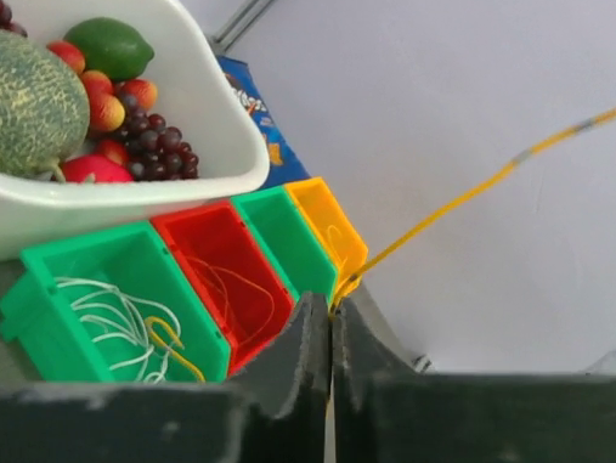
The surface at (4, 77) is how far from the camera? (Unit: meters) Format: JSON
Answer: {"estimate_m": 0.357}
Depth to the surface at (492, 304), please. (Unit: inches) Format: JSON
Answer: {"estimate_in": 31.0}
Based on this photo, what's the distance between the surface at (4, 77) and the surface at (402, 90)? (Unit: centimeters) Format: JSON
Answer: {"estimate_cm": 60.7}
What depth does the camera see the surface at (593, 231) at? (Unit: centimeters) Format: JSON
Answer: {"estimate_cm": 70.0}
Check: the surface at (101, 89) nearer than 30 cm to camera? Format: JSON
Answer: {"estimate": false}
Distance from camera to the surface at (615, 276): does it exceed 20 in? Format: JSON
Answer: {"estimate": true}
